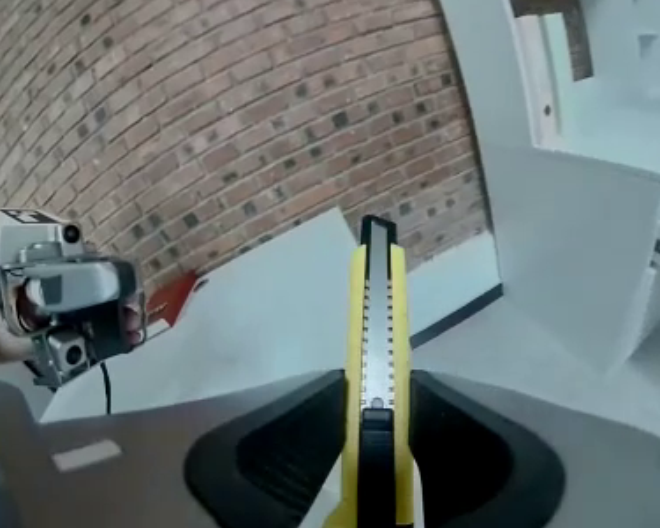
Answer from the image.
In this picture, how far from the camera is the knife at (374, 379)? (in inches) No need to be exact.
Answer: 4 in.
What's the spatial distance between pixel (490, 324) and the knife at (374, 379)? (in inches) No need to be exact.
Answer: 46 in.
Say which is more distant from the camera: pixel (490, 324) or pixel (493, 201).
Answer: Pixel (490, 324).
